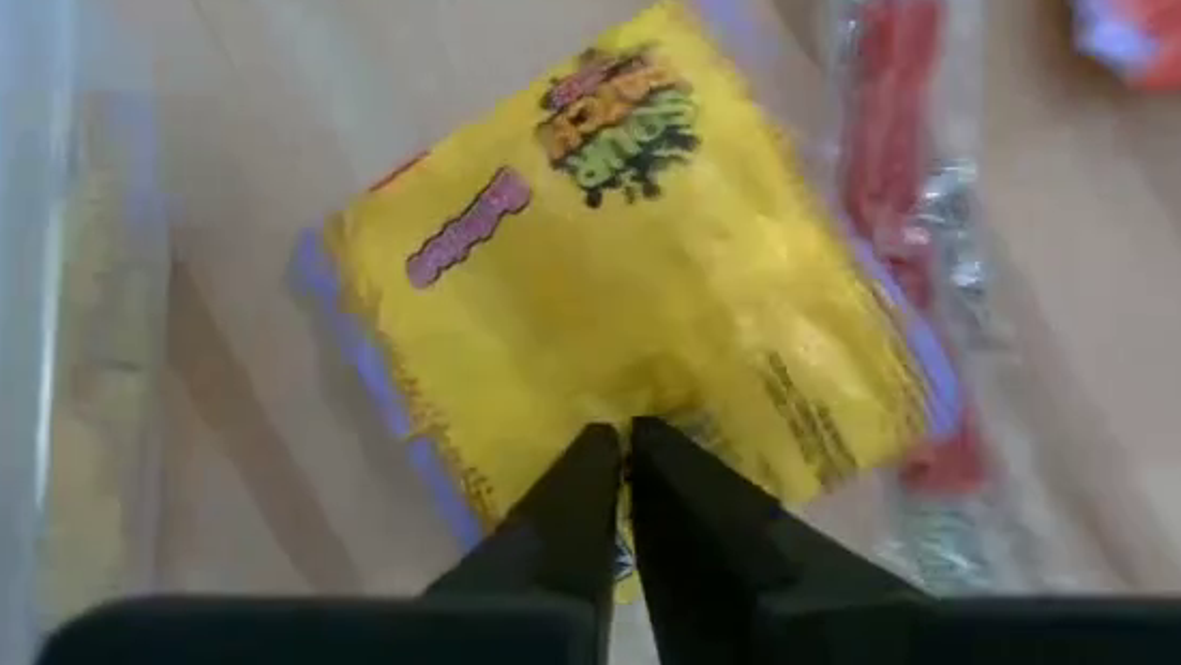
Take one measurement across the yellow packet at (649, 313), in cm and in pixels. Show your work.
Physical size ≈ 7.2 cm
Edge pixels: (433, 458), (817, 202)
Size in the image = √((817 − 433)² + (458 − 202)²) = 462 px
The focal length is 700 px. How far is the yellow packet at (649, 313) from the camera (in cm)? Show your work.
Distance = focal length × physical size ÷ size in the image = 700 × 7.2 ÷ 462 = 10.9 cm
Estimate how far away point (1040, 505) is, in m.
0.126
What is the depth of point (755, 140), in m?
0.105
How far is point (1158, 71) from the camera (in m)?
0.113
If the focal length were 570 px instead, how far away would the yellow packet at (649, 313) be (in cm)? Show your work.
Distance = focal length × physical size ÷ size in the image = 570 × 7.2 ÷ 462 = 8.9 cm
